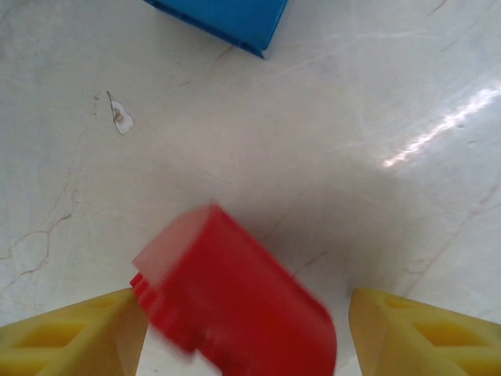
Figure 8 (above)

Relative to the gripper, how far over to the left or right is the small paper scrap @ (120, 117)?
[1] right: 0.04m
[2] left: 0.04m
[2] left: 0.04m
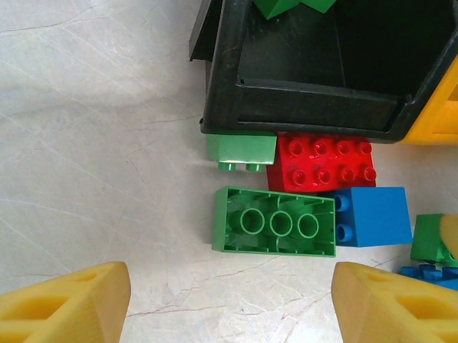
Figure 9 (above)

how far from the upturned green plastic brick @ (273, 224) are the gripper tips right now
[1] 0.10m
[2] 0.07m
[2] 0.07m
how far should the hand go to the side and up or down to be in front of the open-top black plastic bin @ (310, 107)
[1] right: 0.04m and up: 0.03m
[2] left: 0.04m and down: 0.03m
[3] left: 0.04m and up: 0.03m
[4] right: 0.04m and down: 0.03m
[1] right: 0.04m and up: 0.03m
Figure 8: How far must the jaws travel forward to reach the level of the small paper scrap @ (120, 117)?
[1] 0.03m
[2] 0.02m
[2] 0.02m
